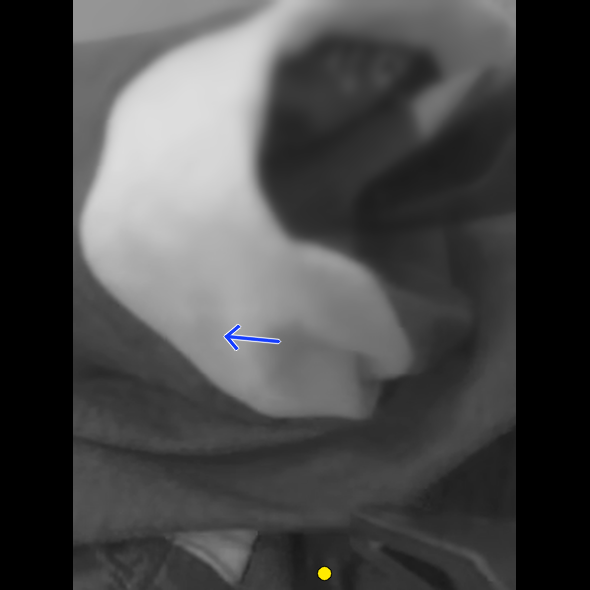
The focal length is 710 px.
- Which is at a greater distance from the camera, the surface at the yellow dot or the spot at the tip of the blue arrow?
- the surface at the yellow dot
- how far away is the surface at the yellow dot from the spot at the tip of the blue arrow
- 0.06 metres
